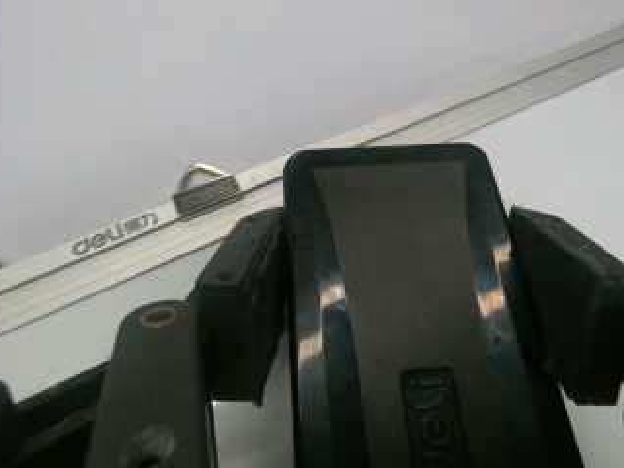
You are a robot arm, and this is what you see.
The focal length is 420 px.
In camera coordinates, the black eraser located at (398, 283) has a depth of 8.0 cm.
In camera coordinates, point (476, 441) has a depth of 6.5 cm.
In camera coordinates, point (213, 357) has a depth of 7.1 cm.
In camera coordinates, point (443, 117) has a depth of 14.2 cm.
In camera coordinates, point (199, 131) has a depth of 15.2 cm.
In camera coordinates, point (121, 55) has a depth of 17.1 cm.
